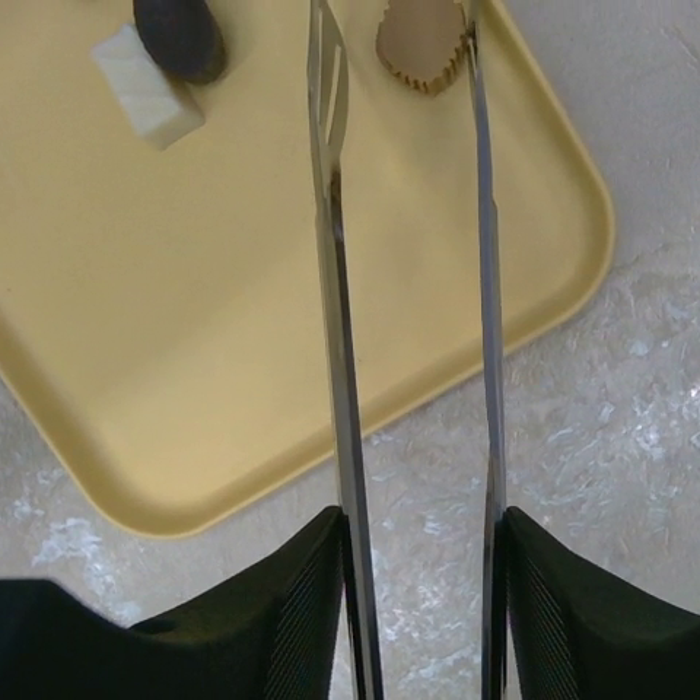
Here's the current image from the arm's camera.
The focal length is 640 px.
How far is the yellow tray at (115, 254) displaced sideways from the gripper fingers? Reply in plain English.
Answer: From here, 11.5 cm left.
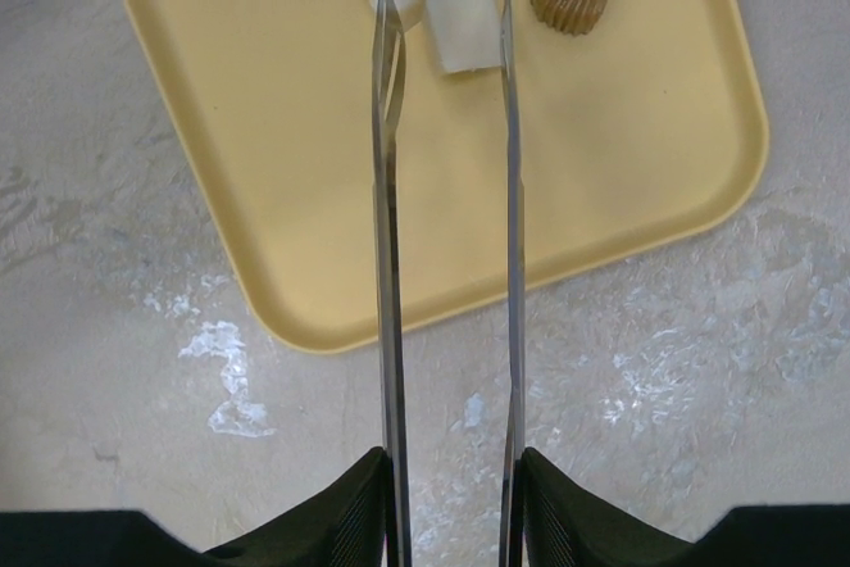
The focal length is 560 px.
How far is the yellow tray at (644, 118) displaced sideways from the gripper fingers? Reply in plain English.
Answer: From here, 7.6 cm right.
